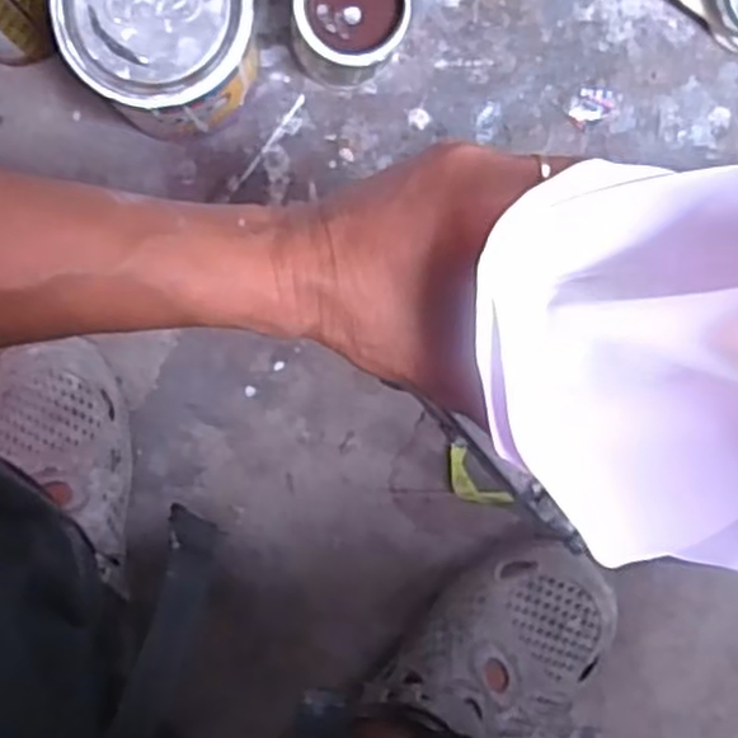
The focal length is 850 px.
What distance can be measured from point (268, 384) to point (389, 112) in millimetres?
210

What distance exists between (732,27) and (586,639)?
1.394ft

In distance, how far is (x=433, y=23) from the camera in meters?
0.587

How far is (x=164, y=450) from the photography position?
60.0 cm

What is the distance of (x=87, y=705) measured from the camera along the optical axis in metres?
0.296

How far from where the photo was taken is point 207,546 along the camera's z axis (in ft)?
1.171

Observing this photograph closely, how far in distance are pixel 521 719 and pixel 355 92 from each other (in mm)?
441

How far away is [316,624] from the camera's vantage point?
629 mm

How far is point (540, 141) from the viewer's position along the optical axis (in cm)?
60.7

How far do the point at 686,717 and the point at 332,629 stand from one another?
0.268m

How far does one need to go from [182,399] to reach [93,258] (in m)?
0.342

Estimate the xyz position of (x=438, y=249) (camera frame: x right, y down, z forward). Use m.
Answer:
(0.022, -0.041, 0.286)

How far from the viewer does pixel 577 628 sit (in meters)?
0.598

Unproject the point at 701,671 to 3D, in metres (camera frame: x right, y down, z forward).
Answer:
(0.238, 0.217, 0.675)

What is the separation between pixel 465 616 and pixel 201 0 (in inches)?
16.63

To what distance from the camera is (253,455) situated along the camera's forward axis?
2.003 feet

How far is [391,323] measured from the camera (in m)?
0.301

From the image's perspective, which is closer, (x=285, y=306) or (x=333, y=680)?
(x=285, y=306)

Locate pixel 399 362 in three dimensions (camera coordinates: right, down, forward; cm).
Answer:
(0.9, -0.4, 30.7)
